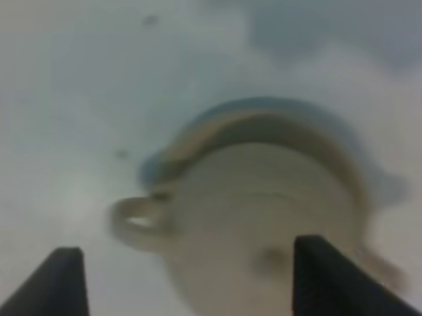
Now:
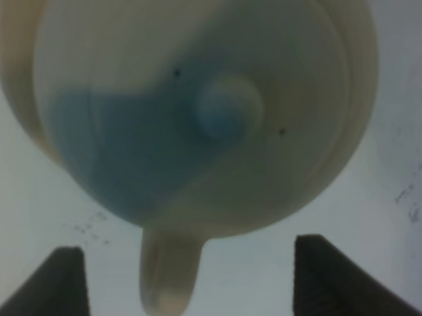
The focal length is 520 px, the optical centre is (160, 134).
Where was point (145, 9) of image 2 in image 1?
[232, 246]
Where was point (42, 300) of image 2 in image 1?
on the gripper
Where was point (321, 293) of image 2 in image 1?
on the gripper
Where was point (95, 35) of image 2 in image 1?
[206, 262]
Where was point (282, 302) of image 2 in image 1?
out of view
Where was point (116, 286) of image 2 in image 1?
out of view
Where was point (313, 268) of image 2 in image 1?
on the gripper
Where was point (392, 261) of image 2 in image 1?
out of view
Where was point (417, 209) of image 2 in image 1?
out of view
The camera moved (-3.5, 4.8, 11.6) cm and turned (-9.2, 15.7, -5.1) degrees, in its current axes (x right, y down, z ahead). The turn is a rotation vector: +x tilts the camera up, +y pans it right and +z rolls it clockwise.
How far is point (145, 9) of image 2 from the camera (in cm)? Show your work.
Same point in image 1: (232, 246)
Lens distortion: small
Corrected for the turn = (232, 246) rotated by (9.2, -15.7, 5.1) degrees = (82, 160)
Parallax in y = 160 - 9 = 151 px
Pixels from centre = 160 - 134 = 26 px
Depth = (focal length * move down - pixels from centre * move ahead) / parallax = (520 * 4.8 - 26 * 11.6) / 151 = (2496 - 301.6) / 151 = 2194.4 / 151 = 14.5 cm
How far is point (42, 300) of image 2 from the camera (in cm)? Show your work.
Same point in image 1: it moves with the camera, so can't triangulate
Depth by eye: about 9.2 cm
